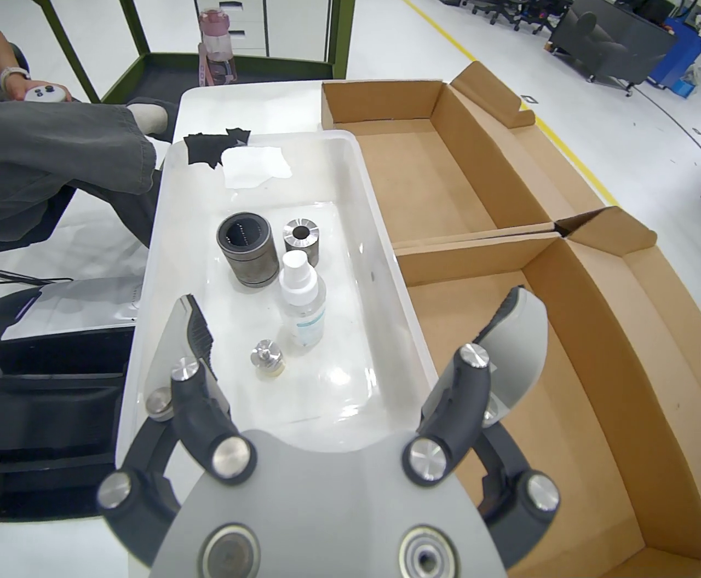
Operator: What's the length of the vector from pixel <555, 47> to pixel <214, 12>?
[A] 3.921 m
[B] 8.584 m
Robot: [A] 3.921 m
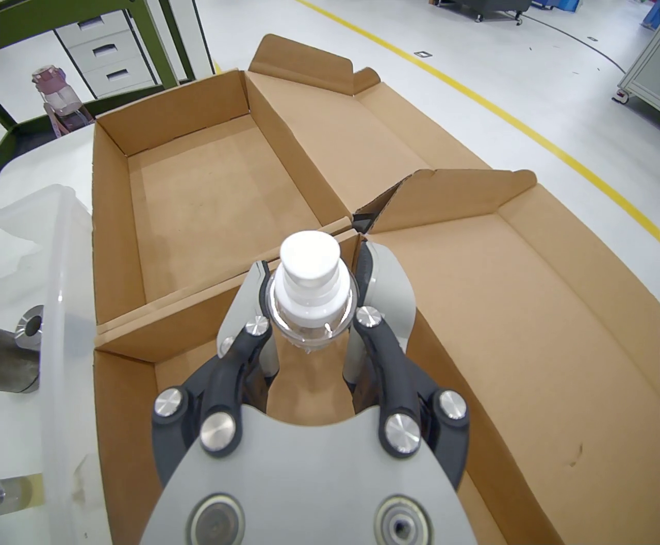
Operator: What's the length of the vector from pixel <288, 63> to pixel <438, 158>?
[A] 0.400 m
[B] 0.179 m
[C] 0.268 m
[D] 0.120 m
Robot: [C] 0.268 m
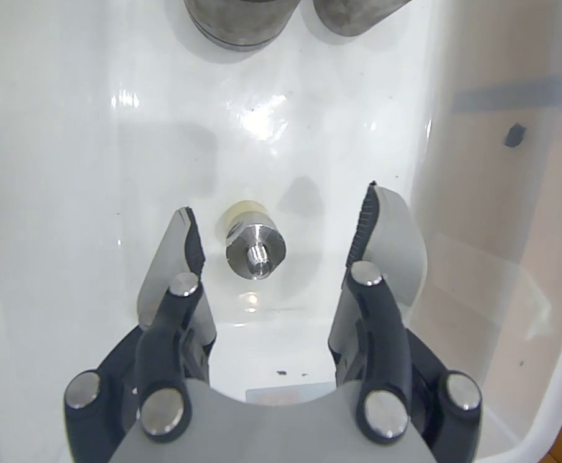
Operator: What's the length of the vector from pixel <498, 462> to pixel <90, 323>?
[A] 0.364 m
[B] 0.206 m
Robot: [B] 0.206 m
